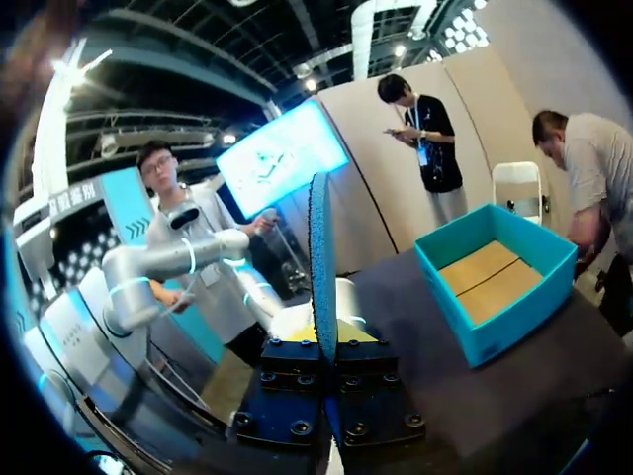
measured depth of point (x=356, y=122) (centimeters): 160
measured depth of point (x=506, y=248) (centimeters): 48
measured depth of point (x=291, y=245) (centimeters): 225
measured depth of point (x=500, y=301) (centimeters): 36
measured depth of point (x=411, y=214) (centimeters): 190
